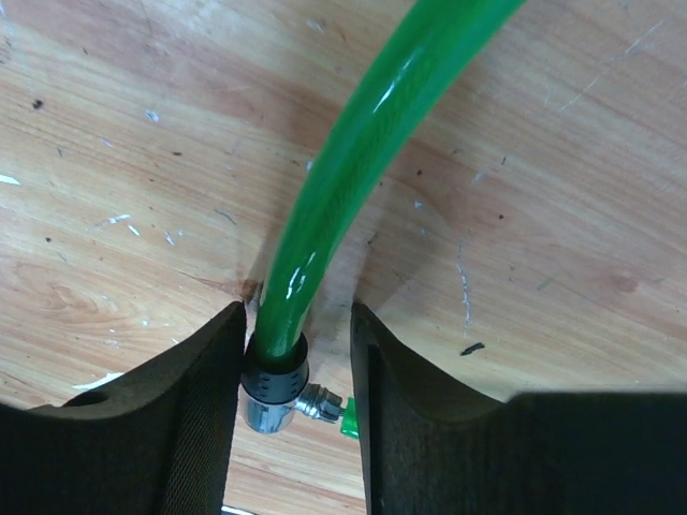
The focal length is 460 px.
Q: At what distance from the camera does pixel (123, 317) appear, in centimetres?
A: Around 16.3 centimetres.
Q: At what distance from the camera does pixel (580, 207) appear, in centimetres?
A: Around 11.7 centimetres.
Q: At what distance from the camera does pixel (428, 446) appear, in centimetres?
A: Around 4.7 centimetres.
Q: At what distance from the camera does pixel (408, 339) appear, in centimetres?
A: Around 15.8 centimetres.
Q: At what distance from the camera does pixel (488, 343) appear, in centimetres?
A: Around 15.6 centimetres.
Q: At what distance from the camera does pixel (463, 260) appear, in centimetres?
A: Around 13.2 centimetres.
